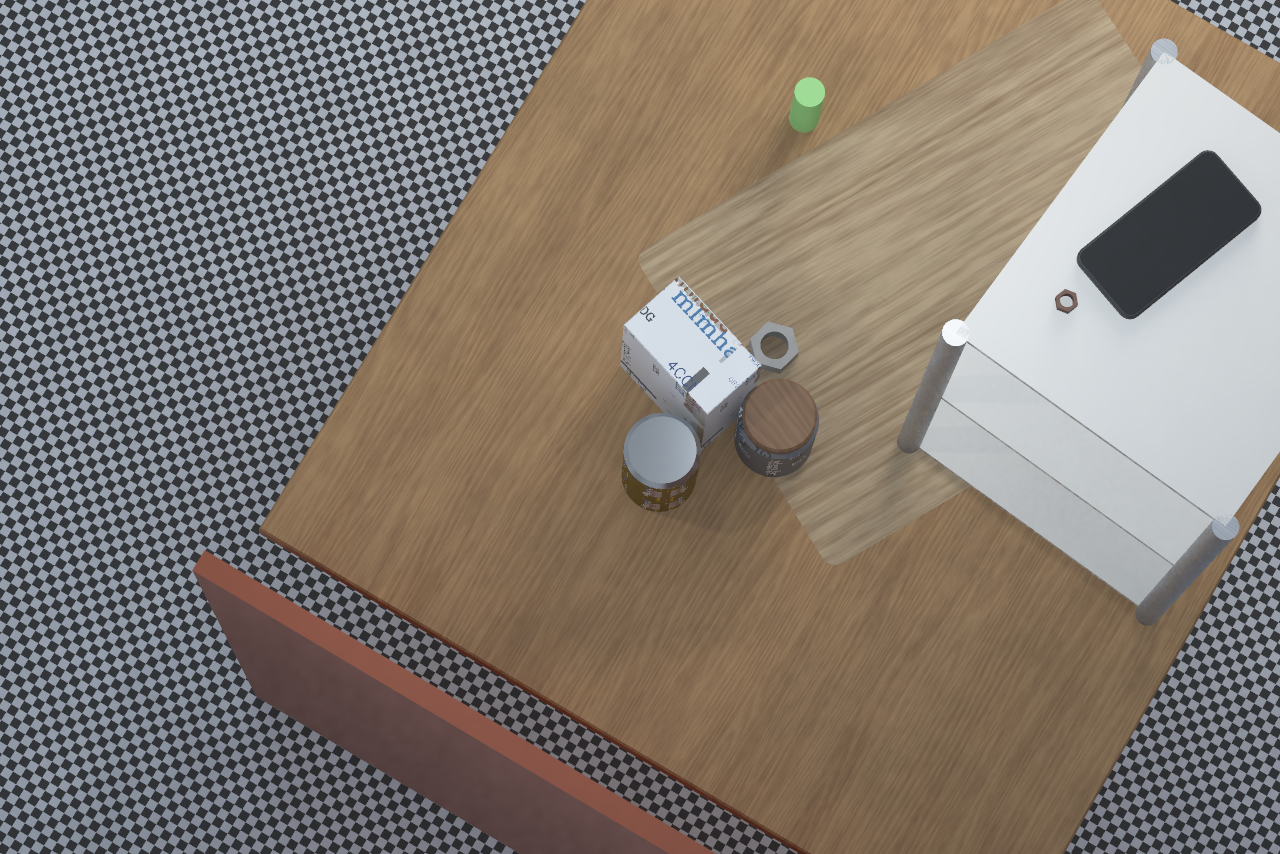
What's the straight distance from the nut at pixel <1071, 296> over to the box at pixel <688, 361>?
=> That's roughly 1.3 ft.
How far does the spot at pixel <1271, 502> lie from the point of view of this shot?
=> Depth: 14.9 ft.
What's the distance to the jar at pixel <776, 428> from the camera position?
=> About 12.3 ft from the camera.
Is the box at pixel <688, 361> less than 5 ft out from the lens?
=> Nope.
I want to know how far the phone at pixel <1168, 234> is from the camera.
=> Approximately 11.2 ft.
